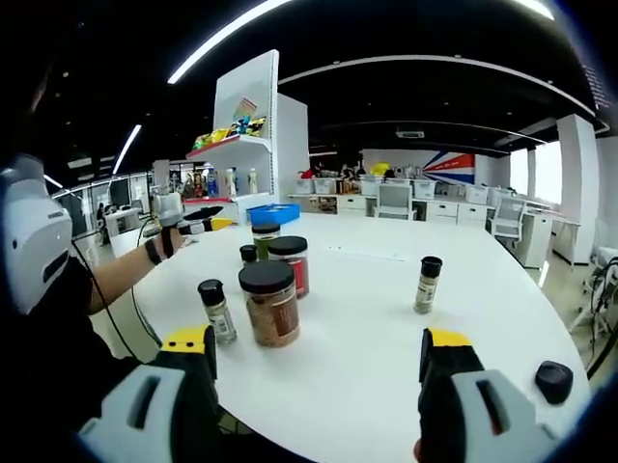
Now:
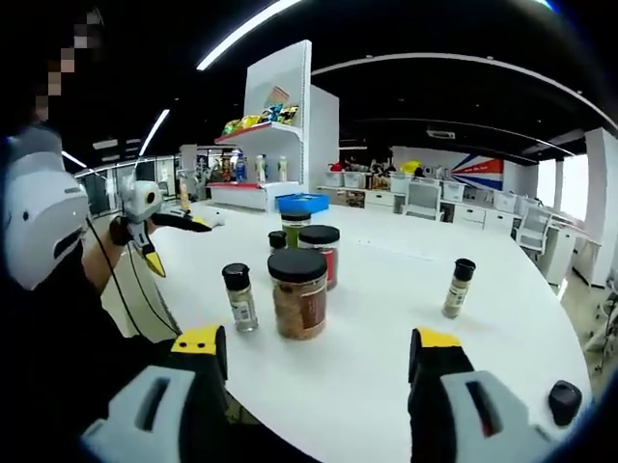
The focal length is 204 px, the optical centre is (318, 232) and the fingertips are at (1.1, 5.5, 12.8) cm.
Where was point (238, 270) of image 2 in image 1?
[212, 286]
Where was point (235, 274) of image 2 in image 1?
[209, 290]
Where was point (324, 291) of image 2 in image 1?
[294, 300]
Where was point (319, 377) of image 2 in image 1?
[297, 381]
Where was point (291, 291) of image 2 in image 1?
[263, 302]
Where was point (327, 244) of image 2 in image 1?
[296, 254]
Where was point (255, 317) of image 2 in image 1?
[233, 329]
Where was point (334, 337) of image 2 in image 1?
[309, 342]
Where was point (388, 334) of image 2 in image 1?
[362, 335]
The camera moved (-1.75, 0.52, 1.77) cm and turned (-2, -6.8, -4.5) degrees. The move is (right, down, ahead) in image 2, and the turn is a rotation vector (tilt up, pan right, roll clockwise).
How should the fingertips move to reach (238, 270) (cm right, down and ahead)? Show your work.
Match in image 1: (212, 286)
Lens distortion: too large to triangulate
Depth ≈ 26.8 cm
Right of the camera ≈ -11.4 cm
Down from the camera ≈ 5.5 cm
Offset = (right, down, depth) − fingertips = (-11.4, 5.5, 26.8) − (1.1, 5.5, 12.8) = (-12.5, 0.0, 14.0) cm
Is that point where the fingertips would close? no
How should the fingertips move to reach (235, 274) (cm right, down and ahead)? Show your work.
Match in image 1: (209, 290)
Lens distortion: too large to triangulate
Depth ≈ 26.1 cm
Right of the camera ≈ -11.6 cm
Down from the camera ≈ 5.8 cm
Offset = (right, down, depth) − fingertips = (-11.6, 5.8, 26.1) − (1.1, 5.5, 12.8) = (-12.7, 0.3, 13.3) cm
Is that point where the fingertips would close? no
